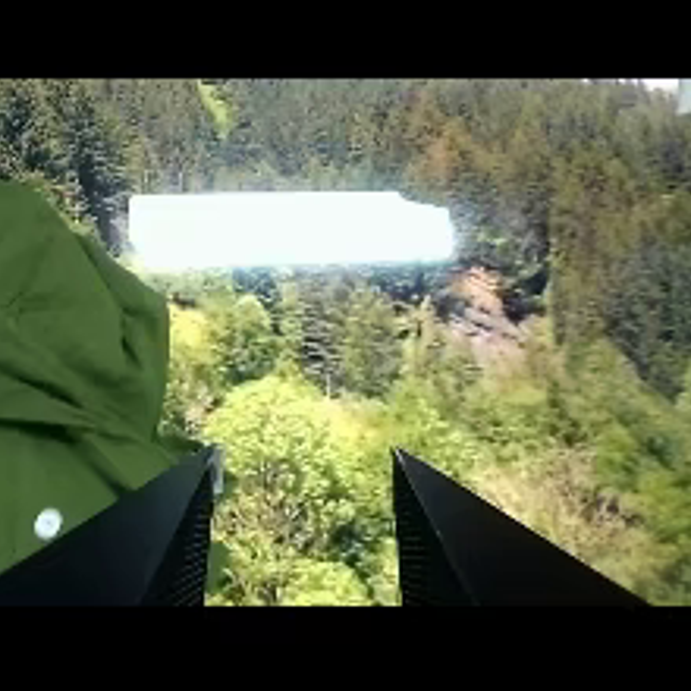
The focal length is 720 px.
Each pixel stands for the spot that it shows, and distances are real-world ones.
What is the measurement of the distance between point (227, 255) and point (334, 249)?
0.07m

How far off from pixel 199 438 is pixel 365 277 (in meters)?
0.15

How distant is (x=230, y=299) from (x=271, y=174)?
0.10 m

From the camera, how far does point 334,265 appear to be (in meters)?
0.48

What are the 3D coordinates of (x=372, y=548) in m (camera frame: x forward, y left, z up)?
(0.433, -0.016, -0.123)

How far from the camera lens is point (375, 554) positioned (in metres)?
0.43

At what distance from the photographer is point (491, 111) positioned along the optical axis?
1.772ft

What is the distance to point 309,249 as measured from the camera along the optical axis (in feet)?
1.59

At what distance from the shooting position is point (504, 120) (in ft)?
1.77

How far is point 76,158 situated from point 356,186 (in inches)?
7.40

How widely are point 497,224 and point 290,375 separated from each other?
0.610 ft

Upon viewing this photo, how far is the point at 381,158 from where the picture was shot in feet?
1.69

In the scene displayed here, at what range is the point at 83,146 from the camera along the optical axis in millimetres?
475

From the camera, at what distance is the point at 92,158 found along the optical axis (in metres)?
0.47

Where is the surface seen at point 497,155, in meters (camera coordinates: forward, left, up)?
(0.532, -0.109, 0.136)

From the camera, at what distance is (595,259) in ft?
1.72

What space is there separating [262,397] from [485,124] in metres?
0.26

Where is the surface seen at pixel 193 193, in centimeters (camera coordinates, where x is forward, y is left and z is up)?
(48.2, 10.2, 10.2)
